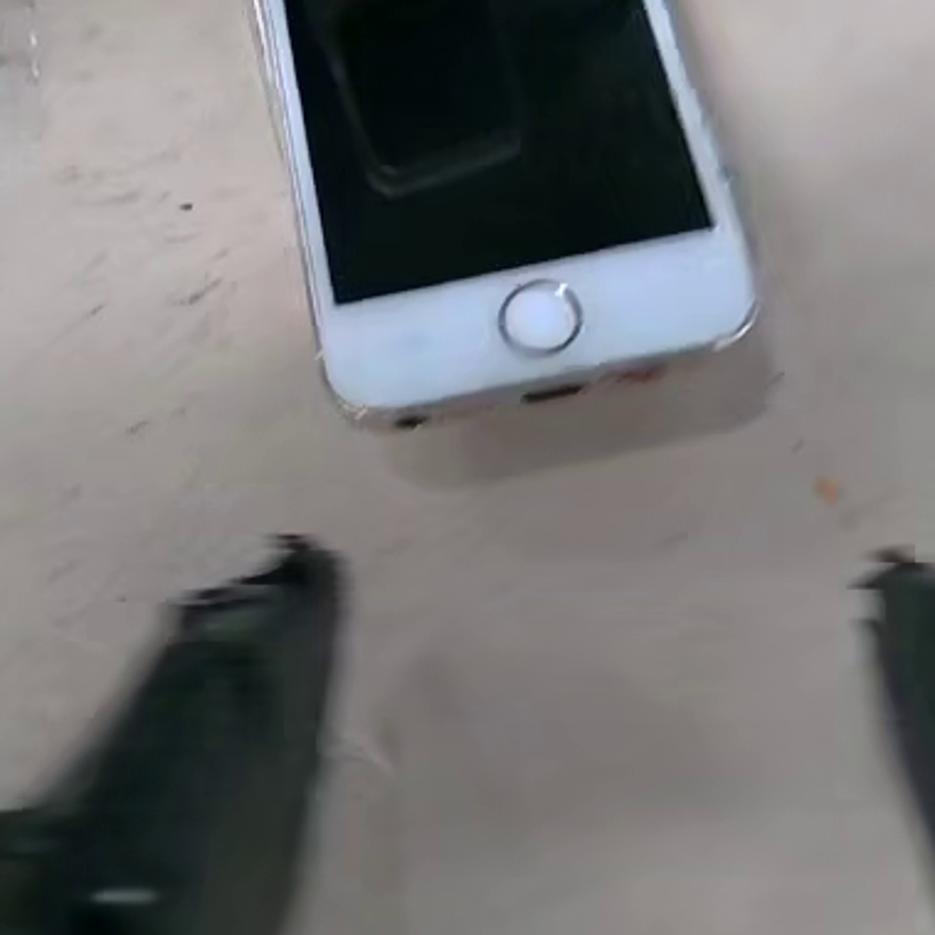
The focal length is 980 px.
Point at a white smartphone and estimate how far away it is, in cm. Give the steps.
Location: (524, 233)
Endpoints: (294, 185), (701, 107)
Span in the image = sqrt((701 - 294)^2 + (185 - 107)^2) = 414 px
True span: about 5.4 cm
Depth = focal length * true span / span in the image = 980 * 5.4 / 414 = 12.8 cm
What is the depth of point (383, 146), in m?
0.128
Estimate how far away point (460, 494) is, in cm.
13.1
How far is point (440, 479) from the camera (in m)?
0.132
